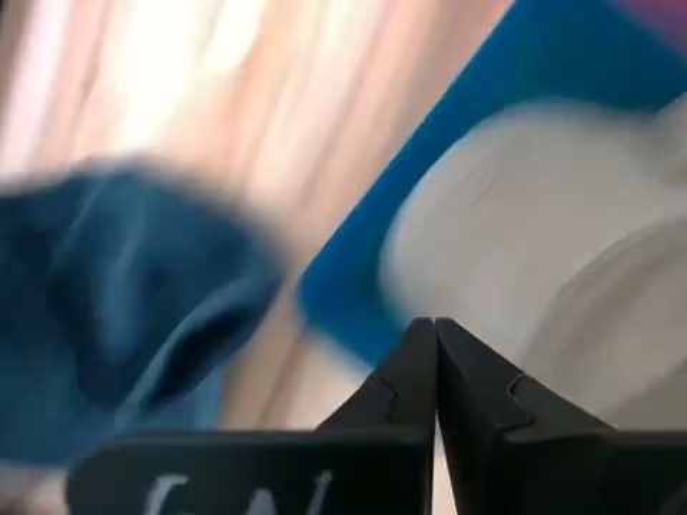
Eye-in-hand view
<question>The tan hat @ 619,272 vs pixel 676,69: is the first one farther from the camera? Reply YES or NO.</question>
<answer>NO</answer>
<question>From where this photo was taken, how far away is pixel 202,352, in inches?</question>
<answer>approximately 9.5in</answer>
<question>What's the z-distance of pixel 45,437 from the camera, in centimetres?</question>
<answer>approximately 28.3cm</answer>
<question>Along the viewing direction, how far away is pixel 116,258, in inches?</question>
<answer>approximately 10.5in</answer>
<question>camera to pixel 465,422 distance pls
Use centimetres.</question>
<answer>approximately 7.4cm</answer>
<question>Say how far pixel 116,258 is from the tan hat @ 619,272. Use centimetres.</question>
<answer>approximately 24.9cm</answer>
